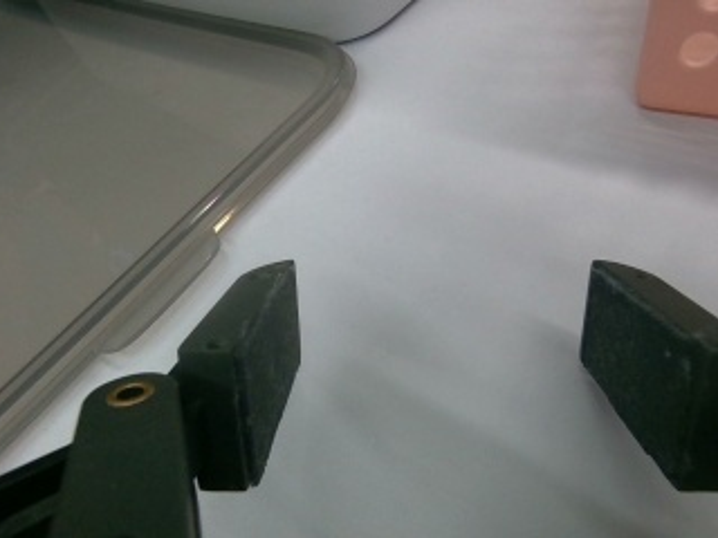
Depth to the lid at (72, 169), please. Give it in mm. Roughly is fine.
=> Roughly 195 millimeters from the viewpoint.
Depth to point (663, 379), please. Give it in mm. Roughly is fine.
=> Roughly 67 millimeters from the viewpoint.
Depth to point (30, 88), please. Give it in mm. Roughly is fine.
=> Roughly 249 millimeters from the viewpoint.
